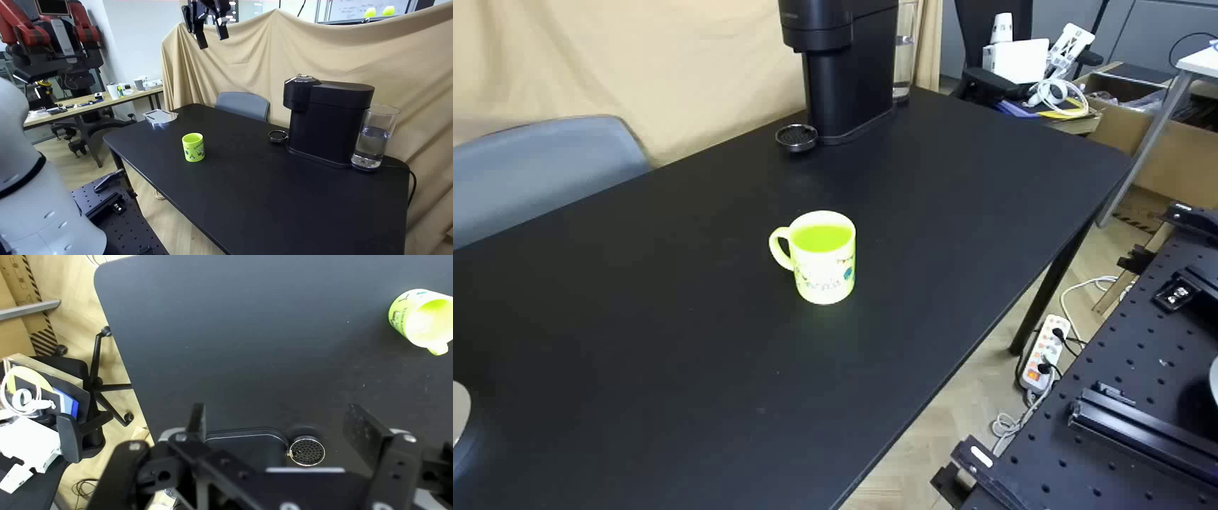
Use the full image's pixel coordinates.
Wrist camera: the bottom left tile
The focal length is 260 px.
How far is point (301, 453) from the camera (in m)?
0.708
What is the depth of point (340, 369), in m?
0.604
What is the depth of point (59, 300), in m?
1.640
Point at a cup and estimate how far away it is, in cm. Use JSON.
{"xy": [403, 315], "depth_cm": 46.5}
